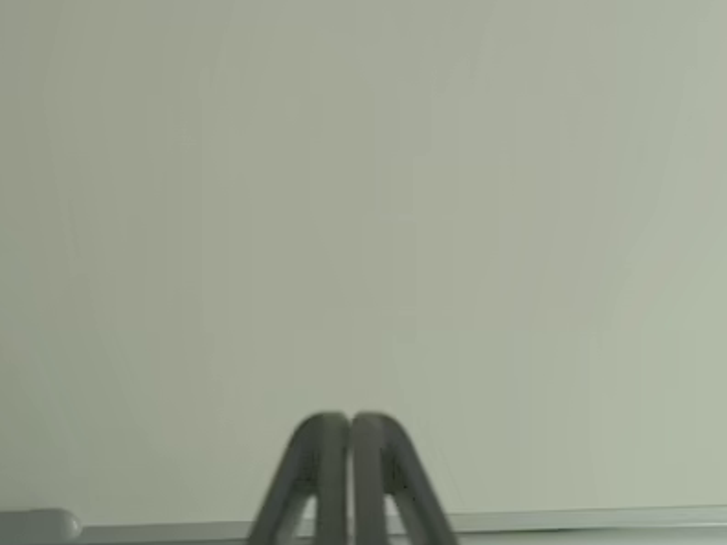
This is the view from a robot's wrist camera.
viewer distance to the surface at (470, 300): 29.9 in
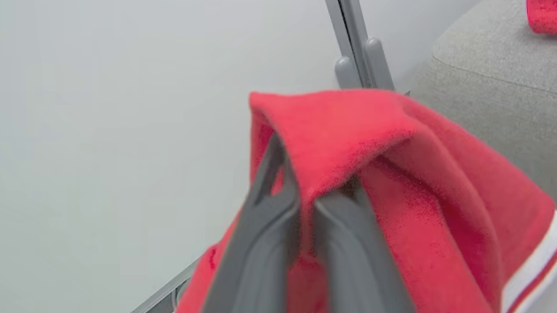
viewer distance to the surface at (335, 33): 29.2 in
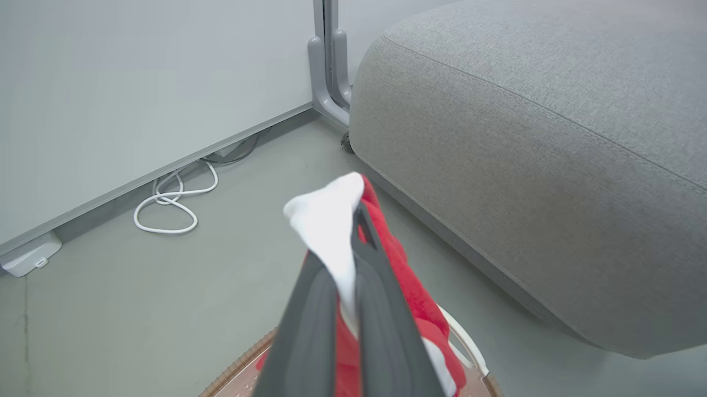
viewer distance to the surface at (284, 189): 25.1 in
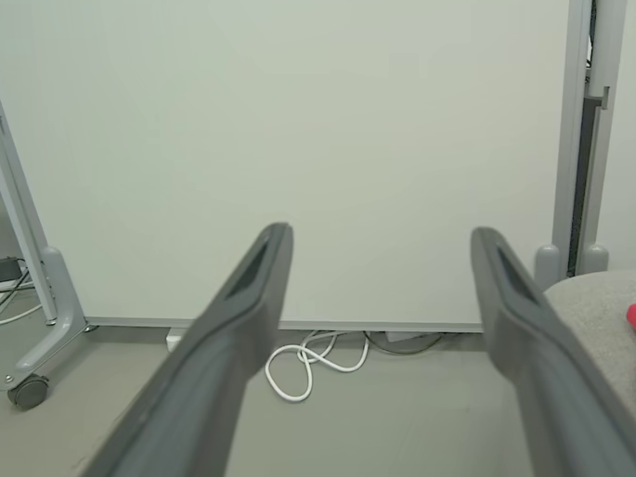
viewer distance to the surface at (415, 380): 32.7 in
